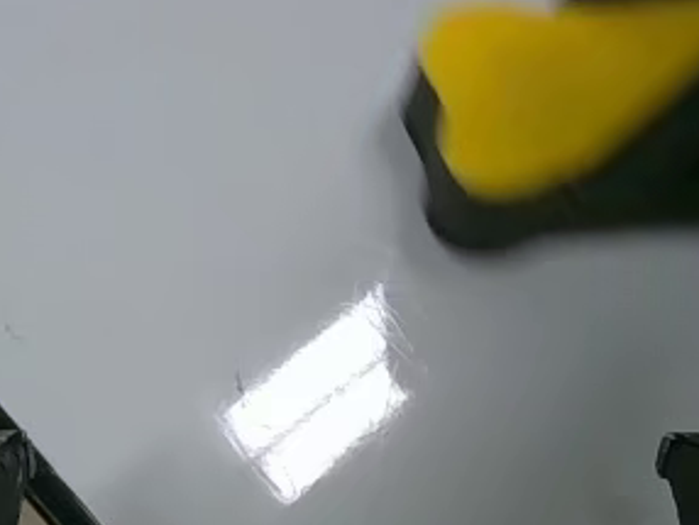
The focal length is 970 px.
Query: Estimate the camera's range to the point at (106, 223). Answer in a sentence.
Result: Along the camera's viewing axis, the point at (106, 223) is 0.147 m out.
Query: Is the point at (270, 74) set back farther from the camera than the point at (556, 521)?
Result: Yes
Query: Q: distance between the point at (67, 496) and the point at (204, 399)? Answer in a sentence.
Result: The point at (67, 496) and the point at (204, 399) are 0.024 m apart.
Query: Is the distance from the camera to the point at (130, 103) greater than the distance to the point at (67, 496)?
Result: Yes
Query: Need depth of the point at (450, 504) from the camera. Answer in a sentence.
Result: Measured from the camera, the point at (450, 504) is 0.134 m away.
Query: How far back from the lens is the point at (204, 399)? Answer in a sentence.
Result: The point at (204, 399) is at a depth of 0.136 m.
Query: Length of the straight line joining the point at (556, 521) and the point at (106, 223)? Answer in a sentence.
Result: The distance from the point at (556, 521) to the point at (106, 223) is 0.080 m.
